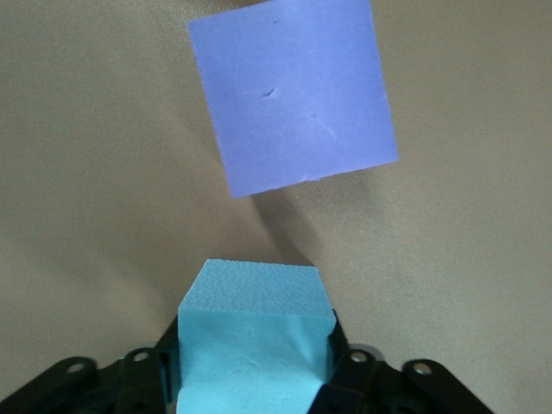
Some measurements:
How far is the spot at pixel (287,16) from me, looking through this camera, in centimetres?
about 10.7 cm
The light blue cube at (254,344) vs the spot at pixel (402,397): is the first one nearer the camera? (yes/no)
no
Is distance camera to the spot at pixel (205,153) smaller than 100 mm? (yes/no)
no
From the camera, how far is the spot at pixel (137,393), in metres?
about 0.087 m
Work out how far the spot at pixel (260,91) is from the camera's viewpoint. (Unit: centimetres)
about 11.0 cm
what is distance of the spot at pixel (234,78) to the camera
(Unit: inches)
about 4.3 in
